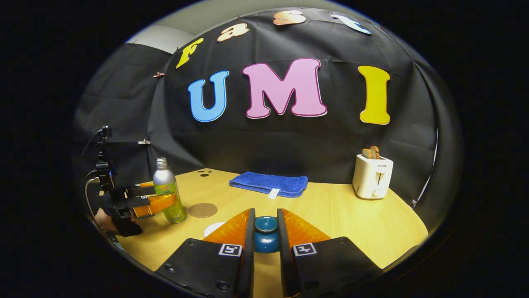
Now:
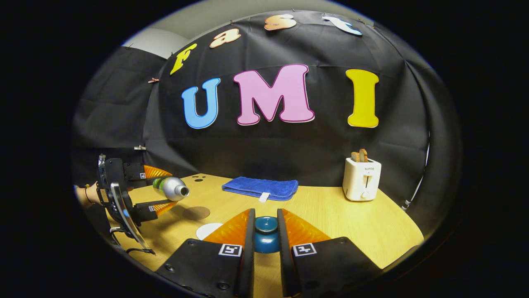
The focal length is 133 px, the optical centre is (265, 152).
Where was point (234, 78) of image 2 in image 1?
[244, 71]
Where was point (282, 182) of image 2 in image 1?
[292, 178]
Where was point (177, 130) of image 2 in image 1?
[182, 124]
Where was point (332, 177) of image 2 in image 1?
[342, 174]
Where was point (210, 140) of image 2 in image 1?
[217, 134]
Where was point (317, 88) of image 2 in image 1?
[330, 83]
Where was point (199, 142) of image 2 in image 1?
[206, 136]
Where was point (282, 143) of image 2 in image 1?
[293, 138]
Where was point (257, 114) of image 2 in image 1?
[267, 107]
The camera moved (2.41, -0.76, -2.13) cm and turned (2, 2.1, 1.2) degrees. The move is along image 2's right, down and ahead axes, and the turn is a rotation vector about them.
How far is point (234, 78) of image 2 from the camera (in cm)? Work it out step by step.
Match in image 1: (244, 71)
Lens distortion: too large to triangulate
Depth by eye ≈ 63.2 cm
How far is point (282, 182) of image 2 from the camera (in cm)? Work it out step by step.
Match in image 1: (292, 178)
Lens distortion: small
Without the rotation = (292, 178) rotated by (-2, -2.1, -1.2) degrees = (288, 182)
Disparity in x = 288 − 282 = 6 px, too small to triangulate
Depth by eye ≈ 67.0 cm
